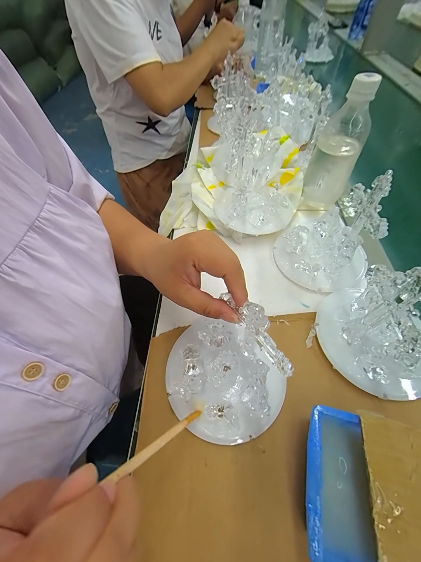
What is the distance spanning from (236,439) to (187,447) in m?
0.048

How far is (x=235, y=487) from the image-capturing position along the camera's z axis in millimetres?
197

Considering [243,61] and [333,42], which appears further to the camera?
[333,42]

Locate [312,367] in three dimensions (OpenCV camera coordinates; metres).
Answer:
(0.117, 0.098, 0.250)

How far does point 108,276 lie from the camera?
229mm

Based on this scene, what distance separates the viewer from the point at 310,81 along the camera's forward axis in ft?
1.643

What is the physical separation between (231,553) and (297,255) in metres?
0.319

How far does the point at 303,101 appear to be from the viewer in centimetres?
47.3

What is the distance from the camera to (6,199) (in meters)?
0.164

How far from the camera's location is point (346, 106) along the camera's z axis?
0.937ft

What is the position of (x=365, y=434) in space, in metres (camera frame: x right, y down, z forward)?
(0.117, 0.116, 0.165)

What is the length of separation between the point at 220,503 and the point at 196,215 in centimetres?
37.4

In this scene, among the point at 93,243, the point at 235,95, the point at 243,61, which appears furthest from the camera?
the point at 243,61

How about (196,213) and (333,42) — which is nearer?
(196,213)

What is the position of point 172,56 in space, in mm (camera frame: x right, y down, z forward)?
(-101, -595, 580)

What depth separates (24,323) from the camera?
163mm

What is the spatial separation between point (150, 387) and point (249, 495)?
0.135 meters

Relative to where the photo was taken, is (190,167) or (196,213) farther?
(190,167)

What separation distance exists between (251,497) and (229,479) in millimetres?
22

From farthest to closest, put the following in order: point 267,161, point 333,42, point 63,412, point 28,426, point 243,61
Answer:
1. point 333,42
2. point 243,61
3. point 267,161
4. point 63,412
5. point 28,426

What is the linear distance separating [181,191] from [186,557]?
483 mm

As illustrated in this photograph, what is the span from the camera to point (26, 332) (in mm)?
164

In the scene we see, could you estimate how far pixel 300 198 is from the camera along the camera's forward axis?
37.8cm
